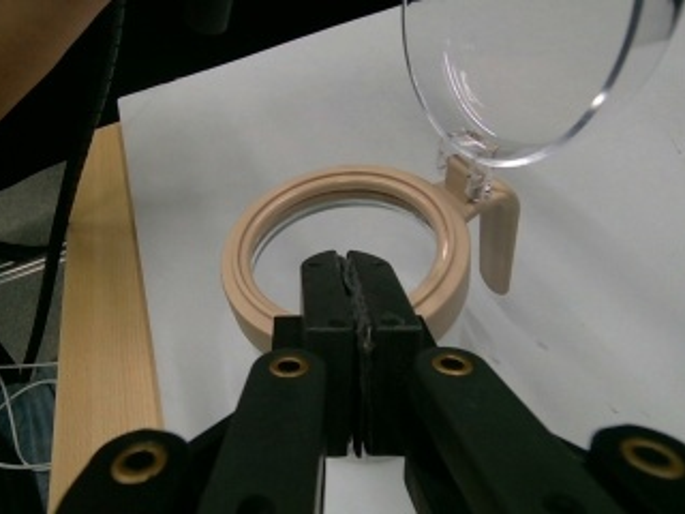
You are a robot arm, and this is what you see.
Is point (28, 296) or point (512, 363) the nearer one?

Point (512, 363).

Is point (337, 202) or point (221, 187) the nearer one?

Point (337, 202).

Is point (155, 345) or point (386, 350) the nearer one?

Point (386, 350).

